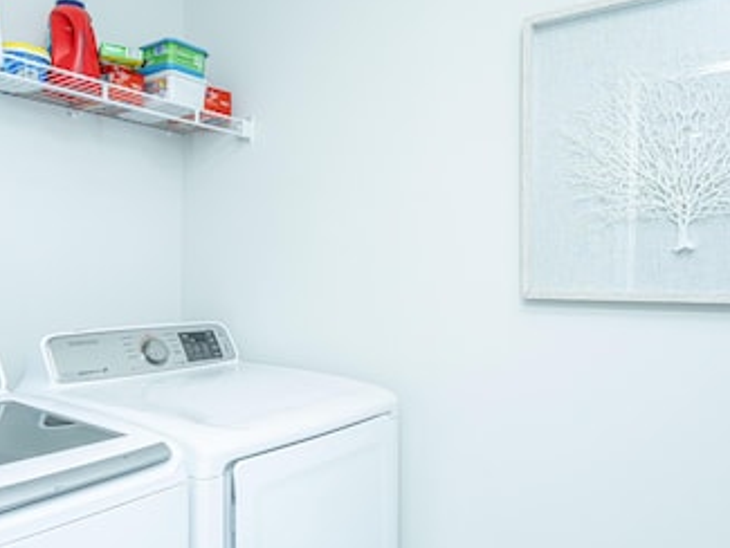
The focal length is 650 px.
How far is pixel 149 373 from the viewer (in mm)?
1795

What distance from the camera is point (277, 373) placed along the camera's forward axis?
6.26ft

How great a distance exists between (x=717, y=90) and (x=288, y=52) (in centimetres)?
123

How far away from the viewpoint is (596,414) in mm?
1600

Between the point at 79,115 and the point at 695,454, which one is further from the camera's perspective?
the point at 79,115

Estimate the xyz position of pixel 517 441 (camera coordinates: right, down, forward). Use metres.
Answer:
(0.38, 0.43, 1.70)

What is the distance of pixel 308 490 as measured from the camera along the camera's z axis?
1.43m

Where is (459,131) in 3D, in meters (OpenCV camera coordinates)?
(0.24, -0.38, 1.79)

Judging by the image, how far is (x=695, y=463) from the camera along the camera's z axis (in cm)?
149

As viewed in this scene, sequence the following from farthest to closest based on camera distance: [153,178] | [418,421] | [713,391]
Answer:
1. [153,178]
2. [418,421]
3. [713,391]

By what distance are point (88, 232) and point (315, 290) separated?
0.76 metres

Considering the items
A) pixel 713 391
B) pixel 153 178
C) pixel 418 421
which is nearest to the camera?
pixel 713 391

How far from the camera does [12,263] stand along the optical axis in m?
1.83

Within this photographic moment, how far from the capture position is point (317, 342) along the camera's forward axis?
2032 mm

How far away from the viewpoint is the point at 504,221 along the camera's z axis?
1.72 m

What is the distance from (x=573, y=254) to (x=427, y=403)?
1.84 feet

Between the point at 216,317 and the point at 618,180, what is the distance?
1.38 metres

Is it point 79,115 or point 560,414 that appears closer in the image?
point 560,414

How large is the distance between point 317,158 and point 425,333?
0.65 meters

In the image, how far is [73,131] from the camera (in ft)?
6.54

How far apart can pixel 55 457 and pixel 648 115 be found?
1.41 metres

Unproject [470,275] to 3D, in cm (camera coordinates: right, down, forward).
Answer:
(27, 1, 177)

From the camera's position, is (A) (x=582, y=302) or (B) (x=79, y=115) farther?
(B) (x=79, y=115)
